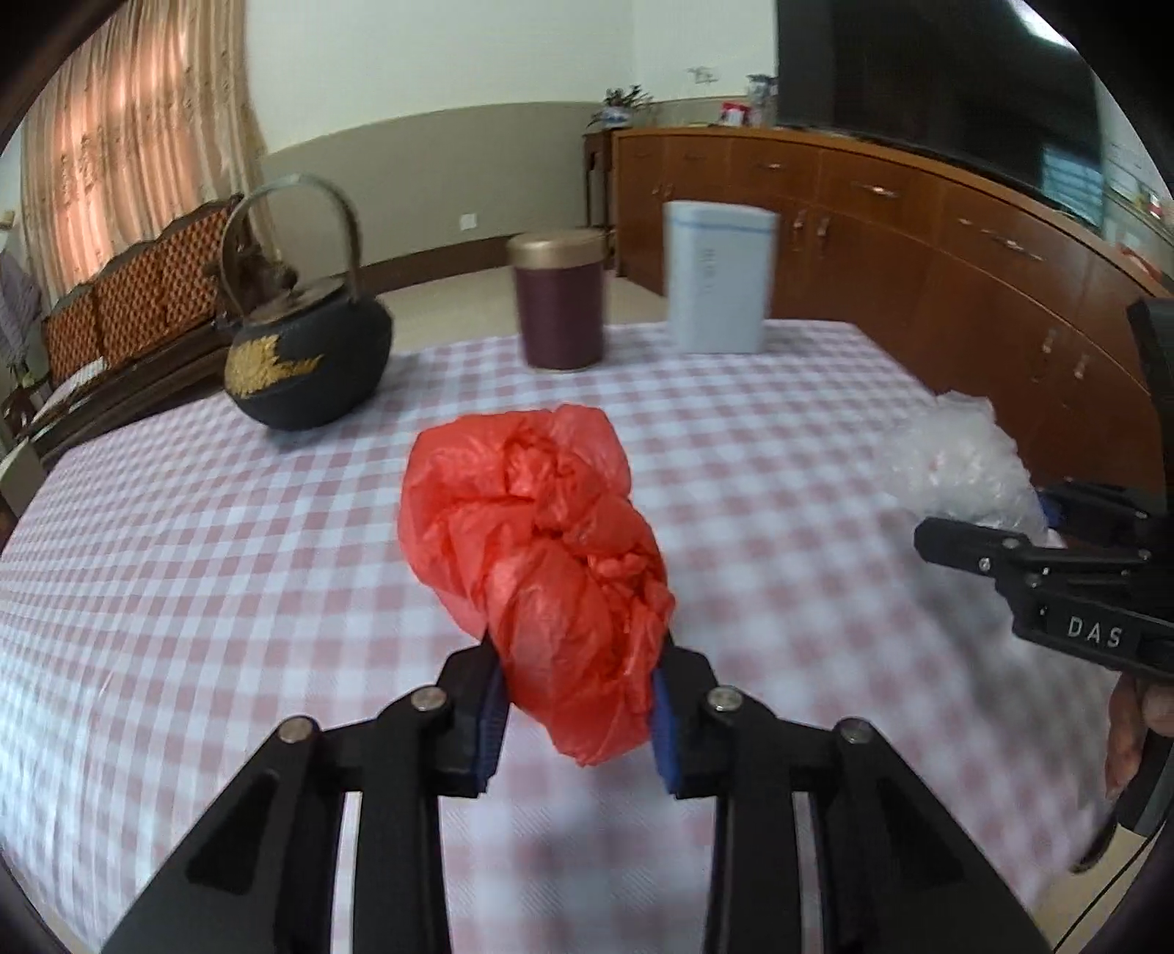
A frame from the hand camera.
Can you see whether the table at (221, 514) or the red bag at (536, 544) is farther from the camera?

The table, it's more distant.

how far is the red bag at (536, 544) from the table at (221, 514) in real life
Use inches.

Roughly 11 inches.

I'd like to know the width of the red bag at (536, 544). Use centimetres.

I'd estimate 6 centimetres.

